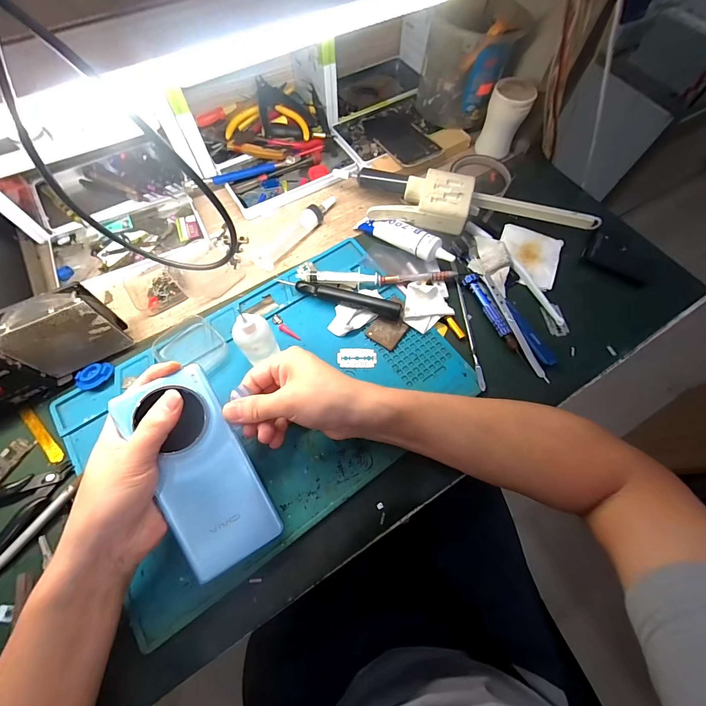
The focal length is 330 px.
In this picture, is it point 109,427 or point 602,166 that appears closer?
point 109,427

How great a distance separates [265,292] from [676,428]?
114.0 centimetres

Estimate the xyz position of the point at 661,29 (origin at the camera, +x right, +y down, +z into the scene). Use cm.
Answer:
(69.8, -73.2, 74.8)

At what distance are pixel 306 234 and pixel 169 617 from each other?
0.41 meters

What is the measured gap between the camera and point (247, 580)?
0.928 feet

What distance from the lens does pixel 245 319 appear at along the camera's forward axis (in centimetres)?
29.0

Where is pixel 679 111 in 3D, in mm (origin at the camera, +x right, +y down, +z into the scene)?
(778, -575, 788)

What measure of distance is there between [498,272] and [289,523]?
0.36m

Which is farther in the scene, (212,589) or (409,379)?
(409,379)

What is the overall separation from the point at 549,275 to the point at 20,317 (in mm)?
546

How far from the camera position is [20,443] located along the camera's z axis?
0.32m

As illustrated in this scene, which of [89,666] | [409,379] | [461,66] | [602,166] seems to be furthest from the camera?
[602,166]

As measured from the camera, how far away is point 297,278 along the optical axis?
39.5 cm

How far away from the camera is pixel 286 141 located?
1.572 feet

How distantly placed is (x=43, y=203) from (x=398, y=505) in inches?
22.23

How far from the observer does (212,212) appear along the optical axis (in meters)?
0.45

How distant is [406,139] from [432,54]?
0.10 m

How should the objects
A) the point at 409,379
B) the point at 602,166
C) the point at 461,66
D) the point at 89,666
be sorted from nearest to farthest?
the point at 89,666 → the point at 409,379 → the point at 461,66 → the point at 602,166

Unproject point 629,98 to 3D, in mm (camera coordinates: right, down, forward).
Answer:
(570, -525, 682)

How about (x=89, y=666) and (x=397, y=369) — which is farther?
(x=397, y=369)

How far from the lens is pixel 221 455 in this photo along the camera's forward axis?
285mm

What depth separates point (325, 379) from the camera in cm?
27.1

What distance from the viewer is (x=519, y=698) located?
332 mm
